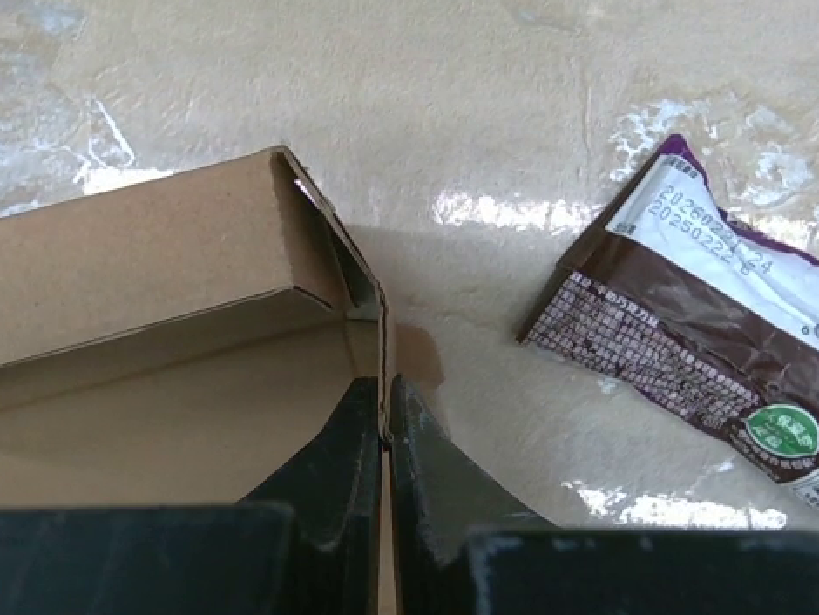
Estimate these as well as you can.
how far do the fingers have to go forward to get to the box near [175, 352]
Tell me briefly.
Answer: 1.4 inches.
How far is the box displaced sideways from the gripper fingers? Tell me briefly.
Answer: Best guess: 2.4 inches left.
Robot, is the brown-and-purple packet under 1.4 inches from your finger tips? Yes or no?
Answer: No
